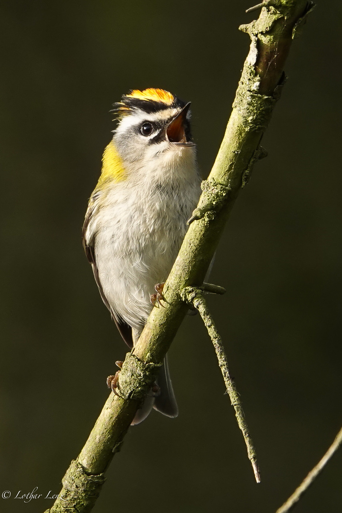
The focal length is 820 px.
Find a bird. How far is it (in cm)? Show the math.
Position in the image: (141, 216)
Opposite edges: (134, 423), (152, 88)
Span in pixels = √((152 − 134)² + (423 − 88)²) = 335 px
Physical span ≈ 9.2 cm
Distance = focal length × physical span ÷ span in pixels = 820 × 9.2 ÷ 335 = 22.5 cm
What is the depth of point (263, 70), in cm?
15.4
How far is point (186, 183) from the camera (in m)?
0.217
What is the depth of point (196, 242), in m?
0.170
